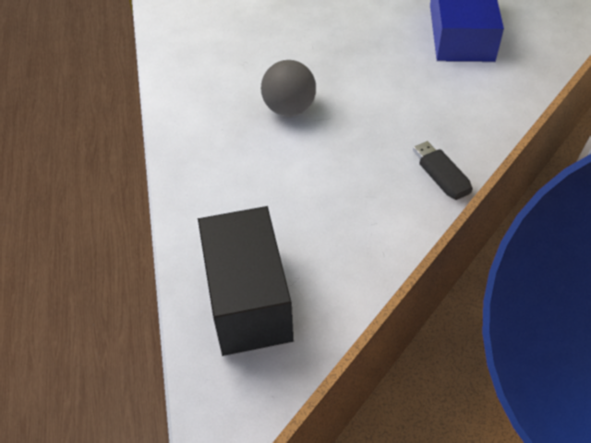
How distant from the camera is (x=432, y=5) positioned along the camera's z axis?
1.843 ft

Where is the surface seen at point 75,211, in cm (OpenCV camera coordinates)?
(-48.4, -2.1, 150.4)

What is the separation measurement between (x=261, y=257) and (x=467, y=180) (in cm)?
15.7

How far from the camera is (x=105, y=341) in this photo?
4.274 feet

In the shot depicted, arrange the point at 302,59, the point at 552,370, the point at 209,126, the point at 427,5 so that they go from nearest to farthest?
the point at 552,370
the point at 209,126
the point at 302,59
the point at 427,5

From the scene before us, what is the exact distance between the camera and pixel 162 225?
43.8 cm

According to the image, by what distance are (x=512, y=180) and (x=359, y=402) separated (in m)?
0.153

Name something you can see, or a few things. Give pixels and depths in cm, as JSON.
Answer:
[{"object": "box", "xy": [246, 281], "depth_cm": 35.9}, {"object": "block", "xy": [466, 29], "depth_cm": 50.9}]

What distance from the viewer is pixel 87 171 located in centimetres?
157.9

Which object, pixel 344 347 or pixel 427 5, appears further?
pixel 427 5

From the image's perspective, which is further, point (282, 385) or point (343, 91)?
point (343, 91)

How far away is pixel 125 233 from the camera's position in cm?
146.4

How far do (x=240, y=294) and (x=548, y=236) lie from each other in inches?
6.02

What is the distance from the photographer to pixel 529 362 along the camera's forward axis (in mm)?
315

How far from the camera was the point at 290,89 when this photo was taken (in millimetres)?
468

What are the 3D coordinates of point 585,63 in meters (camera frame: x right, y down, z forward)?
(0.175, -0.095, 0.412)

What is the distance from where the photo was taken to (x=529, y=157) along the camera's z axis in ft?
1.298

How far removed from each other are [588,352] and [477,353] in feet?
0.205
